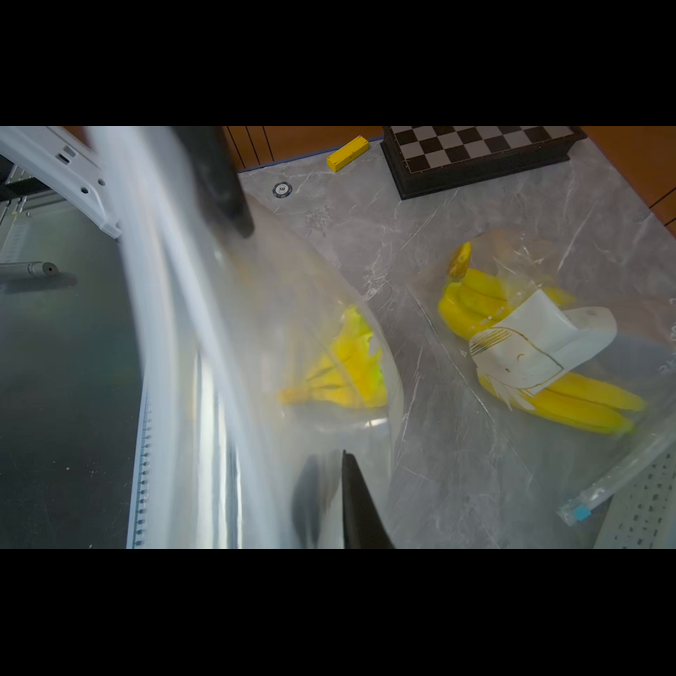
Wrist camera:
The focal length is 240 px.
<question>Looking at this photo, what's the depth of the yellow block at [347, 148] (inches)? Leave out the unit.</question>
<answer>19.4</answer>
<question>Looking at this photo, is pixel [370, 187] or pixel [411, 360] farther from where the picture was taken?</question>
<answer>pixel [370, 187]</answer>
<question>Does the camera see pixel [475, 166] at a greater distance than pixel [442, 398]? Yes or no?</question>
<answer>yes</answer>
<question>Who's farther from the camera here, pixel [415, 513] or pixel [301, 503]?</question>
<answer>pixel [415, 513]</answer>
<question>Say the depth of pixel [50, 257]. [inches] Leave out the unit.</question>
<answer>19.5</answer>
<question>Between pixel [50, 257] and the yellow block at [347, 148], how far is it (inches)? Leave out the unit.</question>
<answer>25.9</answer>
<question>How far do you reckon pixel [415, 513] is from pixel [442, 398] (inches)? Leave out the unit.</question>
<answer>5.3</answer>
